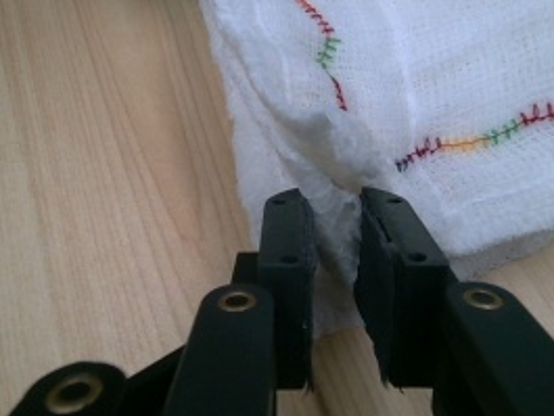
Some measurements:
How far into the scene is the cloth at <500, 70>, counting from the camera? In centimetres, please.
11.5
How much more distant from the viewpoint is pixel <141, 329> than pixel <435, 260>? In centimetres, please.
4.4
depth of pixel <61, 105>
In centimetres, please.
14.5
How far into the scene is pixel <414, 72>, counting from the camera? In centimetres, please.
11.8
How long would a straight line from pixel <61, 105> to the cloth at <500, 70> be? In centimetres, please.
13.0
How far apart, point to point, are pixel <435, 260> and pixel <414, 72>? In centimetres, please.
6.7
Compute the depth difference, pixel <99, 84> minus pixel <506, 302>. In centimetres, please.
8.4
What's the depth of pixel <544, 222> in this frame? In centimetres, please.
10.5
